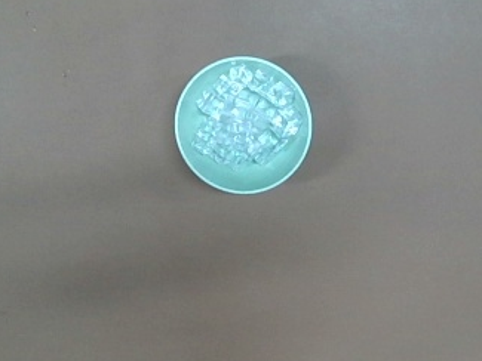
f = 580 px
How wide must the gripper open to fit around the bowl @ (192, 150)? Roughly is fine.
14 centimeters
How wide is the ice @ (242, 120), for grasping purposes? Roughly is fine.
10 centimeters
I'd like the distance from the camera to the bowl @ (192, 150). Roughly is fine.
58 centimeters
